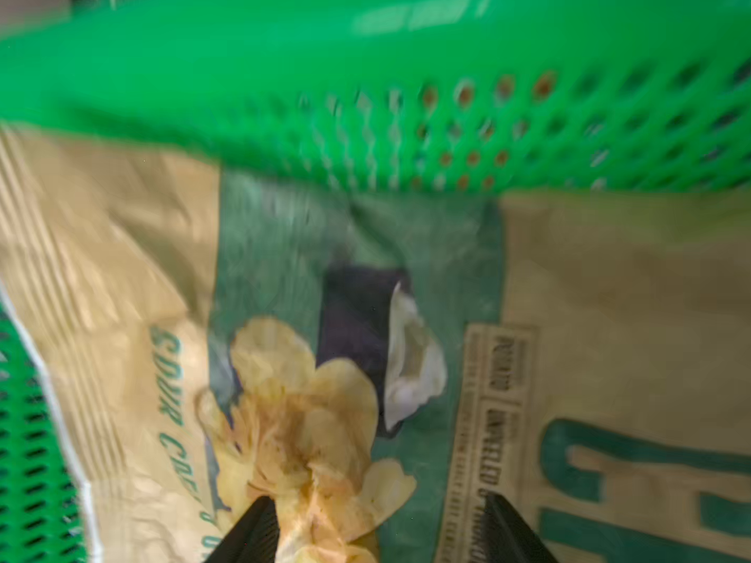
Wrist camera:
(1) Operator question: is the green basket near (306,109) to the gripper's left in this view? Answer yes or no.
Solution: yes
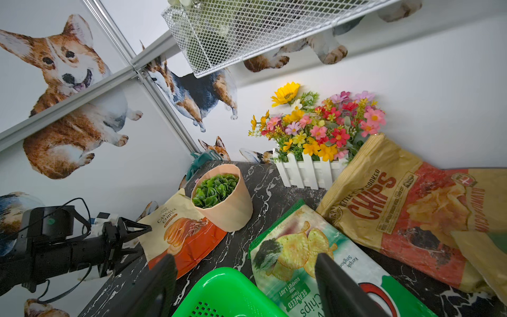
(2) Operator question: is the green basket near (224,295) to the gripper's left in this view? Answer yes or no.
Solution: yes
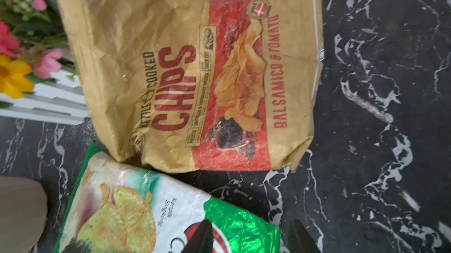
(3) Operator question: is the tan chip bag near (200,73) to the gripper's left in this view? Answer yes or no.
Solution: yes
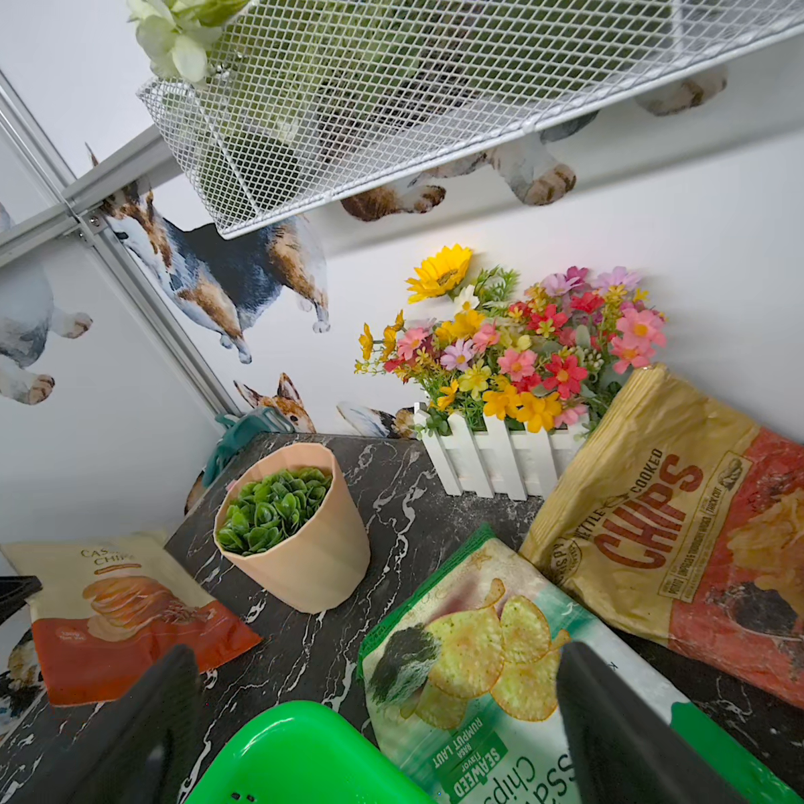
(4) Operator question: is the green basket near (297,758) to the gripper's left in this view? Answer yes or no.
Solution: yes
